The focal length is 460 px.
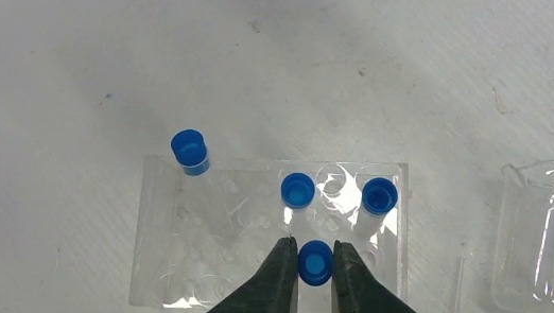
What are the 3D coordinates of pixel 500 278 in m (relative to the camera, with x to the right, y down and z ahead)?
(0.120, 0.065, 0.232)

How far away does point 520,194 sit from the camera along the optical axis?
0.791ft

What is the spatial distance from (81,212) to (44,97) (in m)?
0.08

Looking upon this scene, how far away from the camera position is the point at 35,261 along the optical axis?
27.4cm

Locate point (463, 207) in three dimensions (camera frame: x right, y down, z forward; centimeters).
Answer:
(10.3, 2.8, 24.5)

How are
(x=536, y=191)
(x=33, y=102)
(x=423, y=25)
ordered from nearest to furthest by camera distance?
(x=536, y=191) < (x=423, y=25) < (x=33, y=102)

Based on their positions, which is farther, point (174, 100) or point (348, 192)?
point (174, 100)

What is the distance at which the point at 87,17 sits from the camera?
12.20 inches

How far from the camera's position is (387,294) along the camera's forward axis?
94mm

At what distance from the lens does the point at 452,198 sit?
24.7cm

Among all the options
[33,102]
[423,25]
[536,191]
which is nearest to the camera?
[536,191]

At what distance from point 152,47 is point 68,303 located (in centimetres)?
15.9

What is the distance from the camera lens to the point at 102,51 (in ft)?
0.99

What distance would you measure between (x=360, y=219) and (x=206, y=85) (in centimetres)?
12.2

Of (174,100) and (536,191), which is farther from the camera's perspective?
(174,100)

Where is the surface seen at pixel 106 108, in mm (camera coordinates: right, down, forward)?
(-101, -28, 292)

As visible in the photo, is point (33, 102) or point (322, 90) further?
point (33, 102)

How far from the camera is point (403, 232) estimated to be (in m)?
0.25

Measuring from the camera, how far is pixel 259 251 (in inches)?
10.07

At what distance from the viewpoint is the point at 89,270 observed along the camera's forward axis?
0.878 ft

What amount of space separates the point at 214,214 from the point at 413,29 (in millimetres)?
161

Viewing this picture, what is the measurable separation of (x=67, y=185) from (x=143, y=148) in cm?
5.0

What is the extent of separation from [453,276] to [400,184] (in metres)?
0.06
